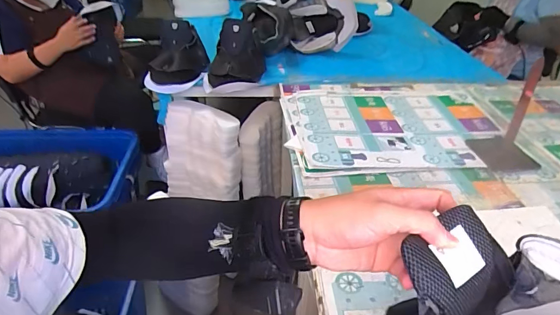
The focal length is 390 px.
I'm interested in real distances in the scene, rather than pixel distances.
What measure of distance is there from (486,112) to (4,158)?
1.909 m

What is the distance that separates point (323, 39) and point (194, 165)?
70.6cm

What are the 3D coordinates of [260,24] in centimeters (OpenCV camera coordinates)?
(-7.4, -51.3, 151.5)

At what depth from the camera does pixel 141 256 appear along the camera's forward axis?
1.474 feet

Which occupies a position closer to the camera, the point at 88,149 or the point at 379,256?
the point at 379,256

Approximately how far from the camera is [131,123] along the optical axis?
184.6 cm

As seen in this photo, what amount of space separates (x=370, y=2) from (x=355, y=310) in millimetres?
2196

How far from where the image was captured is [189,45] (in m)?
1.350

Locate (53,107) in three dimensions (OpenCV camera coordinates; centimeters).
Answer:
(-103.8, -22.9, 179.2)

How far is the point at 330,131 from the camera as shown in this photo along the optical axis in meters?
1.005

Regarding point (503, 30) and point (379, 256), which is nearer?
point (379, 256)

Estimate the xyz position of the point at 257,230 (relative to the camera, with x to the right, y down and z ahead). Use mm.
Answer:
(-21, 68, 362)

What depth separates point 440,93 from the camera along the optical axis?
1.256 metres

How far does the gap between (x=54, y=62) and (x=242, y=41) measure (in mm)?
916

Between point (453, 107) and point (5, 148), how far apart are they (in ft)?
6.023

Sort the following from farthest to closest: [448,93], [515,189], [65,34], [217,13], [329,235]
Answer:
[217,13], [65,34], [448,93], [515,189], [329,235]

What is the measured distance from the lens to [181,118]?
51.35 inches

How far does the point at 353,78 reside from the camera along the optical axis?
4.362ft

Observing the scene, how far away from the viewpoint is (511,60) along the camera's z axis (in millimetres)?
2002

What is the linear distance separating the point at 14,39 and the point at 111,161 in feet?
2.069

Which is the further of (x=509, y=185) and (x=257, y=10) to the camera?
(x=257, y=10)

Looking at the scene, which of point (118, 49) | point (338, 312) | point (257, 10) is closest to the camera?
point (338, 312)

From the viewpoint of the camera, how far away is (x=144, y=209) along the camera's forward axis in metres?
0.450
